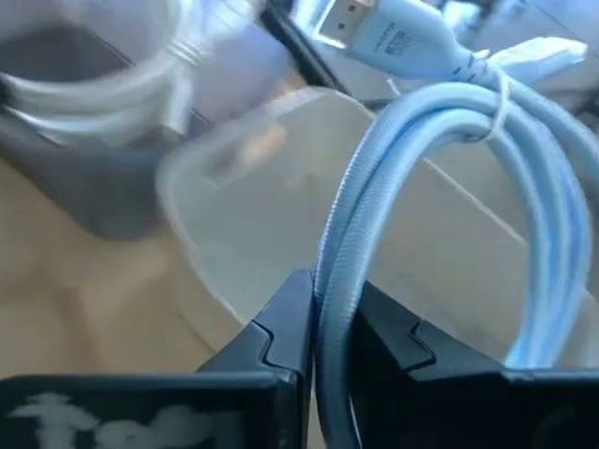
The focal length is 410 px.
Answer this for the image: the spot at pixel (x=381, y=53) closer to the camera than the spot at pixel (x=491, y=20)? yep
Range to the spot at pixel (x=451, y=248) (mm)? Reply in plain English. Depth: 242 mm.
Which would the camera see as farther away: the spot at pixel (x=170, y=248) or the spot at pixel (x=241, y=136)? Reply in plain English. That's the spot at pixel (x=170, y=248).
